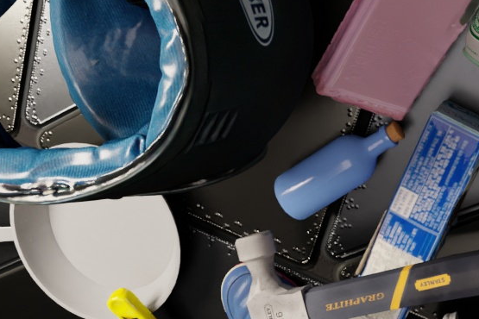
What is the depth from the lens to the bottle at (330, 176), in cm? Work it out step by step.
Edge pixels: (279, 204), (402, 128)
Real size across the line of sight ≈ 13.2 cm
Apparent size = sqrt((402 - 279)^2 + (204 - 128)^2) = 145 px
Focal length ≈ 790 px
Depth = focal length * real size / apparent size = 790 * 13.2 / 145 = 71.9 cm
